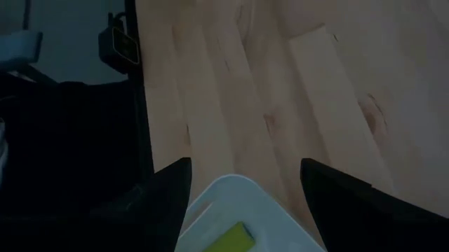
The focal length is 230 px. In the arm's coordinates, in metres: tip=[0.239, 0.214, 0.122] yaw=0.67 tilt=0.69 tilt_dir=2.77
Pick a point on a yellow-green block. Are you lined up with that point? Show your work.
Yellow-green block: pixel (230, 240)
Where the gripper would land if lowered straight down: (288, 173)
Offset right in the image ≈ -0.058 m
Offset up in the image ≈ -0.067 m
Image right, in the arm's axes = (cos(yaw), sin(yaw)) = (cos(0.67), sin(0.67)) = (0.784, 0.621)
Image up, in the arm's axes = (-sin(yaw), cos(yaw)) = (-0.621, 0.784)
Move = offset right × image right + offset up × image up = -0.058 × (0.784, 0.621) + (-0.067) × (-0.621, 0.784) = (-0.004, -0.089) m
Goal = tip + move = (0.239, 0.214) + (-0.004, -0.089) = (0.235, 0.125) m
Distance to move = √((-0.004)² + (-0.089)²) = 0.089 m
Lined up (within 0.02 m)? 0.089 ≥ 0.02, so no
